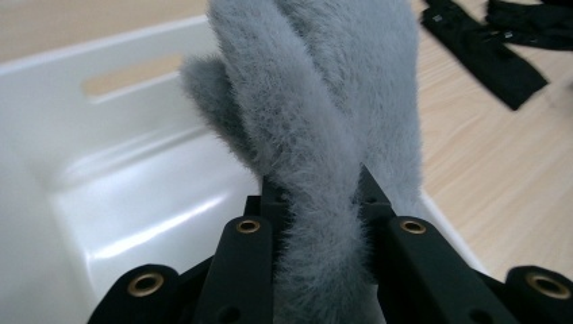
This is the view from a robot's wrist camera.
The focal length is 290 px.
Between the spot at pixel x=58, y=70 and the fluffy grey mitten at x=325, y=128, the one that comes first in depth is the fluffy grey mitten at x=325, y=128.
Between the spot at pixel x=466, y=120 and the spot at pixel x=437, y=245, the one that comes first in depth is the spot at pixel x=437, y=245.
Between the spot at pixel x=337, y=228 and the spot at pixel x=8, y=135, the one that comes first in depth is the spot at pixel x=337, y=228.
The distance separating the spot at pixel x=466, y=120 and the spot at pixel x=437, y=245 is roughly 33.8 cm.
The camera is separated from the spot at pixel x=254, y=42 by 8.7 cm.
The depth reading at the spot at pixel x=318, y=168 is 8.5 cm.
